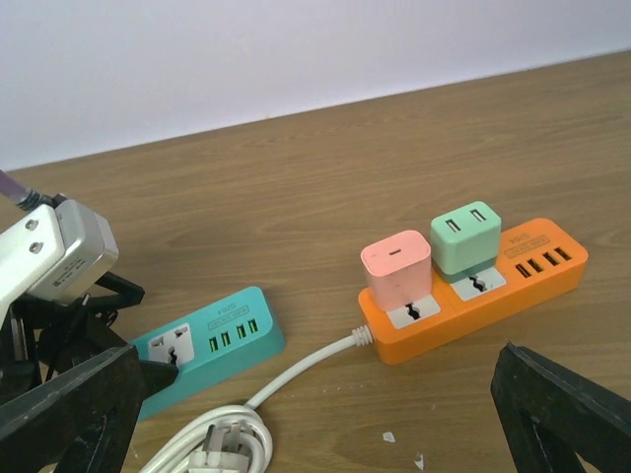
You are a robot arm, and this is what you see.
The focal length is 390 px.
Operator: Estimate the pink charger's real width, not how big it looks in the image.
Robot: Approx. 4.2 cm.
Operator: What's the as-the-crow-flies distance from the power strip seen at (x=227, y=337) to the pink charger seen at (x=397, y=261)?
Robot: Approx. 13.5 cm.
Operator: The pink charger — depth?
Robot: Approx. 24.1 cm.
